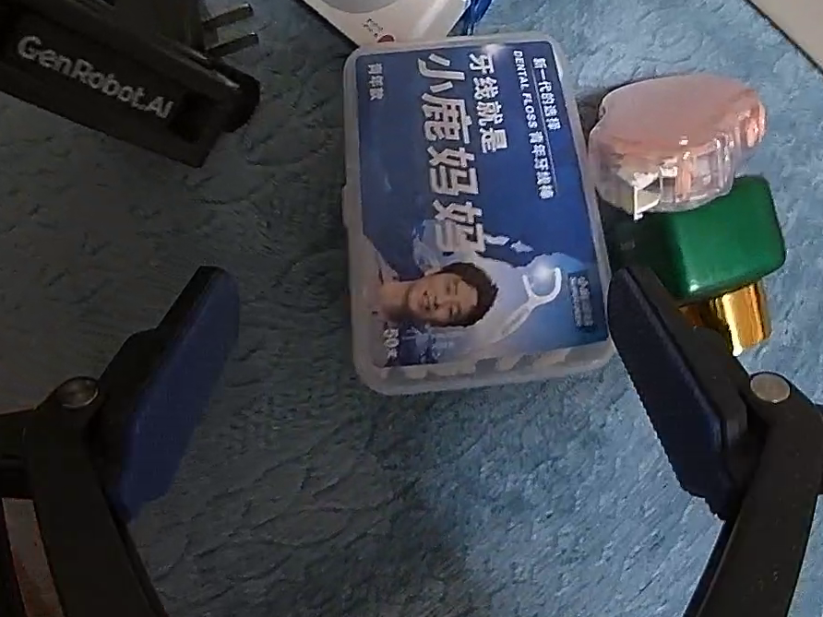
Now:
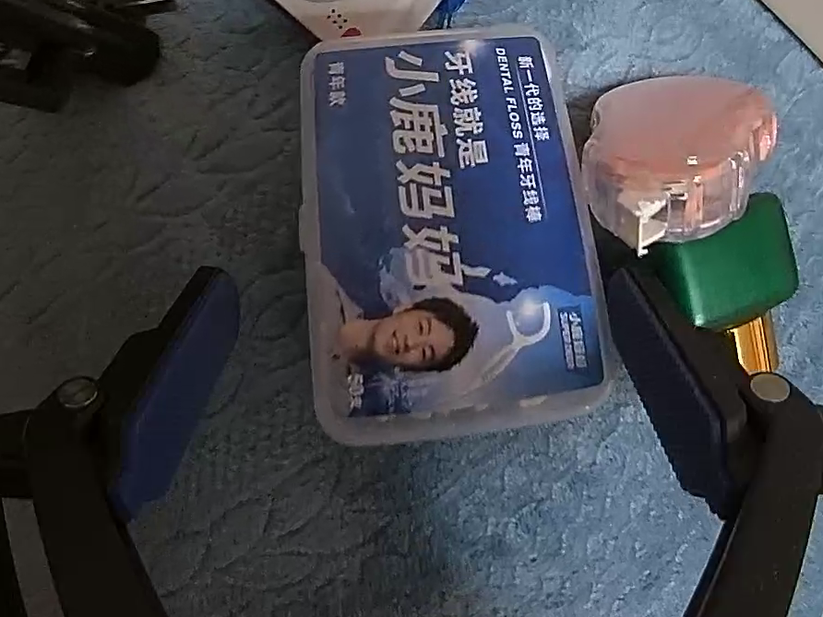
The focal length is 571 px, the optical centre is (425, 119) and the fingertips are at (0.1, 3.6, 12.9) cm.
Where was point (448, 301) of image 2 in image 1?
[472, 265]
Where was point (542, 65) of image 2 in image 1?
[555, 65]
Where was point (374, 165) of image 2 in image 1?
[408, 150]
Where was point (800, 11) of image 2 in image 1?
[794, 16]
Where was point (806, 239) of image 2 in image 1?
[802, 223]
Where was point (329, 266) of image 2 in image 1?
[370, 236]
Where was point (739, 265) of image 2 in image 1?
[730, 238]
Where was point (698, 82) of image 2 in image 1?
[698, 80]
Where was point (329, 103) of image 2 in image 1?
[369, 98]
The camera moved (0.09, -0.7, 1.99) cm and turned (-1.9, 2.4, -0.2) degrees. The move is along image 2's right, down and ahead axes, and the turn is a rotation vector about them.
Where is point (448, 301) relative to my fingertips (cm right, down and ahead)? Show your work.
Match in image 1: (472, 265)
Lens distortion: small
With the camera's turn undone = (472, 265) rotated by (1.9, -2.4, 0.2) degrees = (447, 245)
Disparity in y = 245 - 301 = -56 px
Pixels from centre = 245 - 119 = 126 px
Depth = (focal length * move down - pixels from centre * move ahead) / disparity = (571 * (-0.7) - 126 * 1.99) / (-56) = (-399.7 - 250.74) / (-56) = -650.44 / (-56) = 11.6 cm
Right of the camera = (x - centre x) * depth / focal length = (448 - 425) * 11.6 / 571 = 0.5 cm
Down from the camera = (y - centre y) * depth / focal length = (301 - 119) * 11.6 / 571 = 3.7 cm
From the fingertips = (right, down, depth) - fingertips = (0.5, 3.7, 11.6) - (0.1, 3.6, 12.9) = (0.4, 0.1, -1.3) cm
Between the fingers? yes
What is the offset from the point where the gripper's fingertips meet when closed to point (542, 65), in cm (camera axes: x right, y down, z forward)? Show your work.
Match in image 1: (555, 65)
Lens distortion: small
With the camera's turn undone = (555, 65) rotated by (1.9, -2.4, 0.2) degrees = (531, 47)
Disparity in y = 47 - 65 = -18 px
Pixels from centre = 47 - 119 = -72 px
Depth = (focal length * move down - pixels from centre * move ahead) / disparity = (571 * (-0.7) - (-72) * 1.99) / (-18) = (-399.7 - (-143.28)) / (-18) = -256.42 / (-18) = 14.2 cm
Right of the camera = (x - centre x) * depth / focal length = (542 - 425) * 14.2 / 571 = 2.9 cm
Down from the camera = (y - centre y) * depth / focal length = (65 - 119) * 14.2 / 571 = -1.3 cm
From the fingertips = (right, down, depth) - fingertips = (2.9, -1.3, 14.2) - (0.1, 3.6, 12.9) = (2.8, -4.9, 1.3) cm
Between the fingers? no
